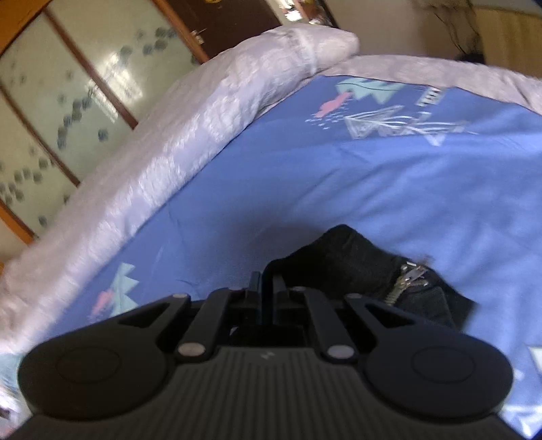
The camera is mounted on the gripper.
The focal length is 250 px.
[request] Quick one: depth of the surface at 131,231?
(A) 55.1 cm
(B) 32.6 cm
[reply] A
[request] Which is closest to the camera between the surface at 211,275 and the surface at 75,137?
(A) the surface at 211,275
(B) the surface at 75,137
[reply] A
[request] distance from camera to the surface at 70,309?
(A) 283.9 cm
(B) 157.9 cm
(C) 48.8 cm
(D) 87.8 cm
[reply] C
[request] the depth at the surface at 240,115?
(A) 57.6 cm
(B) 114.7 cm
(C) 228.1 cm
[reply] A
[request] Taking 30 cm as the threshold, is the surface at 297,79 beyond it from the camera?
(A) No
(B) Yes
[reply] B
